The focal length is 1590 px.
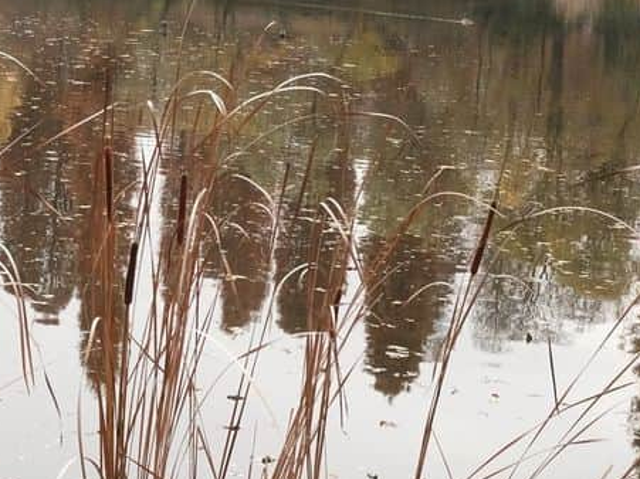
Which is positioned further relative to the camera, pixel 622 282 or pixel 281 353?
pixel 622 282

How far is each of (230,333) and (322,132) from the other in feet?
13.9

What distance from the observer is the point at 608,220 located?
6.82 m

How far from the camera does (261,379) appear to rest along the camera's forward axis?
4235 mm

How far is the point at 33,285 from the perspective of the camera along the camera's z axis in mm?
4864

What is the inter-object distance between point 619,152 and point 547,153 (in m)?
0.48

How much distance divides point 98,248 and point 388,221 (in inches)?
166

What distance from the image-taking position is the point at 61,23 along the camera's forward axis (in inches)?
520

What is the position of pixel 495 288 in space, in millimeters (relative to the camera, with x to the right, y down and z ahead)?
(600, 168, 5500)

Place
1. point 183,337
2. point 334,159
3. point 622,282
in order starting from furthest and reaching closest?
point 334,159, point 622,282, point 183,337

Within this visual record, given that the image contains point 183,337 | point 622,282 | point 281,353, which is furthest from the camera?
point 622,282

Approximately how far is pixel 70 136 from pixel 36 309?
10.6ft

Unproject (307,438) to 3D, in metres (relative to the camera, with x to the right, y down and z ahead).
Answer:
(-0.02, 0.28, 2.20)

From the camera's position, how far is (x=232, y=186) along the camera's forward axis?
23.0 feet

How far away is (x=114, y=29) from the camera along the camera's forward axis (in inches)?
509

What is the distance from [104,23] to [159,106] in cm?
429

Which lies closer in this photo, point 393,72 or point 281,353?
point 281,353

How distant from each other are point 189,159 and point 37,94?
23.8 feet

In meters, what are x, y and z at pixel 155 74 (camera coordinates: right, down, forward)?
(-1.07, -1.08, 10.32)

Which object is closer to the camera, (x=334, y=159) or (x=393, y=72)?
(x=334, y=159)

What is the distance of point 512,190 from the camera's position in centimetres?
762

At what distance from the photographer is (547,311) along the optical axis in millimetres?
5277

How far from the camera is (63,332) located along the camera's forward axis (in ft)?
14.4
